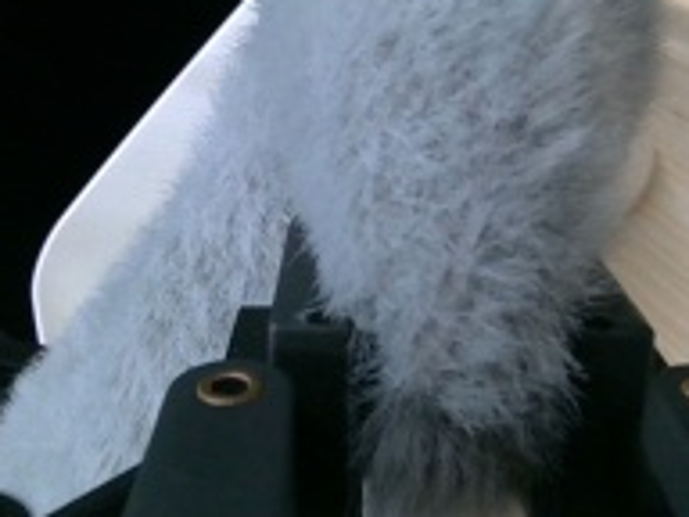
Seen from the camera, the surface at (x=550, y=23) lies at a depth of 7.7 centimetres.
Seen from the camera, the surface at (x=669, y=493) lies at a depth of 6.4 centimetres.
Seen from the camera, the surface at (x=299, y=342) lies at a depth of 7.7 centimetres.
